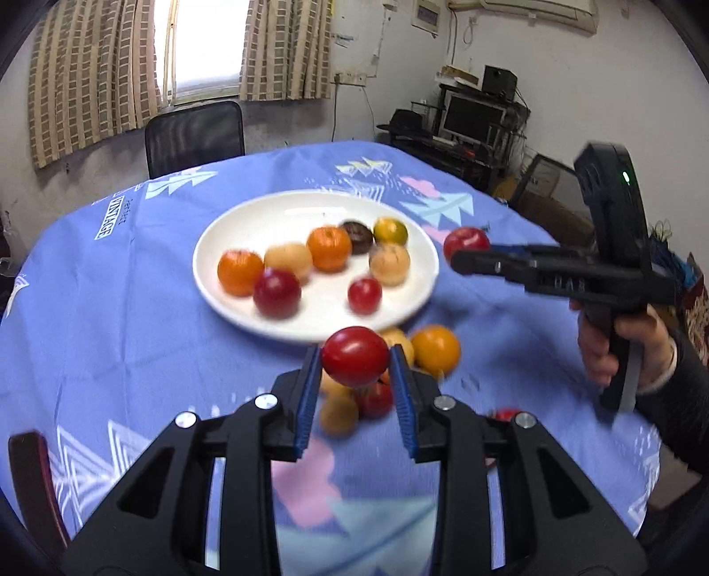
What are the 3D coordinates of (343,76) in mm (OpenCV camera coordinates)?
(-62, -1166, 1231)

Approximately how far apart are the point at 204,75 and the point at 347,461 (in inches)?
57.18

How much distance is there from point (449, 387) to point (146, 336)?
0.271 metres

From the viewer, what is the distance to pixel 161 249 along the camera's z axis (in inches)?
11.40

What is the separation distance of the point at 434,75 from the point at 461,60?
0.838 feet

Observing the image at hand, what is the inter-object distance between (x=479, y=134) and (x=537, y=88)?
21.90 inches

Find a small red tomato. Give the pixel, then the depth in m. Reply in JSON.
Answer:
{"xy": [356, 361], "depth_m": 0.110}

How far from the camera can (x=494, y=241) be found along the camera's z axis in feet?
1.255

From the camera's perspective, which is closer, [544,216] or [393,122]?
[544,216]

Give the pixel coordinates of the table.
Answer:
(111, 319)

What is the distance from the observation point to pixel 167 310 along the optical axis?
8.70 inches

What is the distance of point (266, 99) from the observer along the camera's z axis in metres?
1.004

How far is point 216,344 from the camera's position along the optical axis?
20.5 centimetres

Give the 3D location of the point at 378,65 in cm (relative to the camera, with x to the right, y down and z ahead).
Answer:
(15.0, -131.8, 127.4)

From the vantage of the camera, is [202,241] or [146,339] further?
[202,241]

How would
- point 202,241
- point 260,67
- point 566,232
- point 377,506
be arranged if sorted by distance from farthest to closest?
point 566,232
point 260,67
point 202,241
point 377,506

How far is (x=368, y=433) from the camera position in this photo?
167mm

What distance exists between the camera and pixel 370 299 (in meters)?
0.226

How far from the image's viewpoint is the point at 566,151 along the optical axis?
1.113 metres
